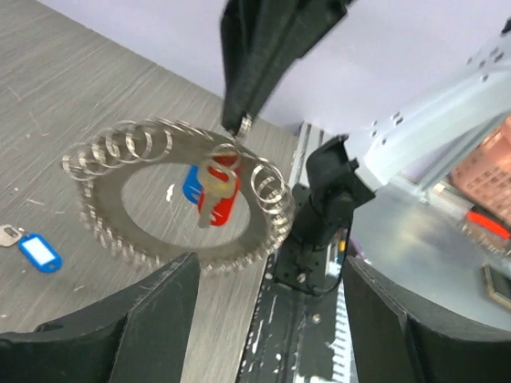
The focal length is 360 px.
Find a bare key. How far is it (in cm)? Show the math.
Pixel: (218, 189)
Edges: (203, 193), (234, 193)
Size in the image = 234 - 203 = 31 px
Physical size: about 1.8 cm
Distance from the camera = focal length * physical size / size in the image = 360 * 1.8 / 31 = 20.9 cm
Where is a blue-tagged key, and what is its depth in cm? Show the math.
Pixel: (34, 246)
Edges: (22, 236), (57, 270)
Size in the image = sqrt((57 - 22)^2 + (270 - 236)^2) = 49 px
Physical size: about 5.0 cm
Distance from the camera = focal length * physical size / size in the image = 360 * 5.0 / 49 = 36.7 cm
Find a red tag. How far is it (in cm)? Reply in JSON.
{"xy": [221, 213], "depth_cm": 22.4}
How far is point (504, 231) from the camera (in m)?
0.801
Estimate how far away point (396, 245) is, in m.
0.613
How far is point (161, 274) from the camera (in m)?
0.114
